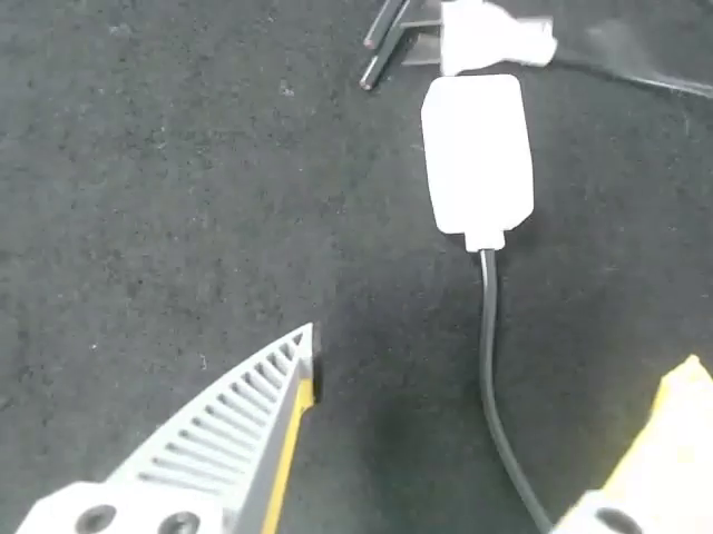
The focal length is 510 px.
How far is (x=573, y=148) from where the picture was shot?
0.613 ft

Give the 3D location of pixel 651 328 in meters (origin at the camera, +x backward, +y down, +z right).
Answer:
(-0.174, 0.023, 0.105)

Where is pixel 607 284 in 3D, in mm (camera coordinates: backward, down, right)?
(-176, 8, 91)

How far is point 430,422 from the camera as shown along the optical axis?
0.161 m

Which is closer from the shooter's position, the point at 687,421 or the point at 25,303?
the point at 687,421

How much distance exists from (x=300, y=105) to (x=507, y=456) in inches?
5.40

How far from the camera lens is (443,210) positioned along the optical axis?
0.168 metres

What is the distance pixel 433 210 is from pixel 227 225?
0.071 metres

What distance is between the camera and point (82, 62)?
0.588 feet

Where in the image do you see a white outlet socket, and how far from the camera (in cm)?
(480, 168), 16.3 cm

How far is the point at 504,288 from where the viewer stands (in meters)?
0.173

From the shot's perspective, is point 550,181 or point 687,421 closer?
point 687,421

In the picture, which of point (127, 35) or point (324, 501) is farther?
point (127, 35)

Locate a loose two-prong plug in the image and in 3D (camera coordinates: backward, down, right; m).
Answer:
(489, 31), at (-0.187, -0.085, 0.053)

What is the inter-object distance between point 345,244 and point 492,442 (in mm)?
79

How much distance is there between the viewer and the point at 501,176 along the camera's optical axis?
163 millimetres

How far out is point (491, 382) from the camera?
0.166 m

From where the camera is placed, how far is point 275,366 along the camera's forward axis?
11.5cm

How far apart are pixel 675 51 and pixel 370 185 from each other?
0.446 ft
